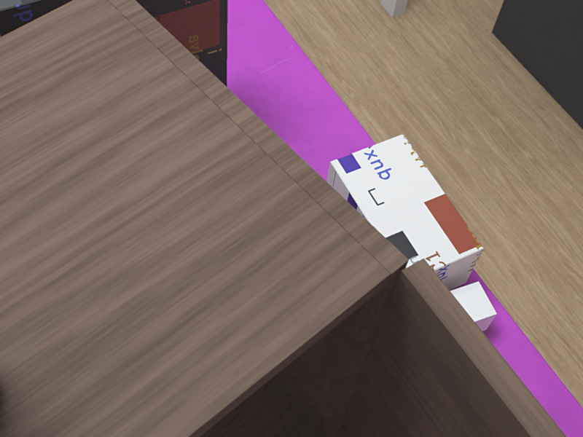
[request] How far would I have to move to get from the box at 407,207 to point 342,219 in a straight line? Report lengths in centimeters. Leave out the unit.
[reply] 28
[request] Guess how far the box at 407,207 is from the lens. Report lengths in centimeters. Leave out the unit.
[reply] 69
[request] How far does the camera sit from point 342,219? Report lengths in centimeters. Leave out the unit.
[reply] 43
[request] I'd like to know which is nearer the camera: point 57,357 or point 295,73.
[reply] point 57,357
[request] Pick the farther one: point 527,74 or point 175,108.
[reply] point 527,74
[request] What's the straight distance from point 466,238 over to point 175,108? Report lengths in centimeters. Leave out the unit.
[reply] 31
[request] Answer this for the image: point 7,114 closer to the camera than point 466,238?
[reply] Yes
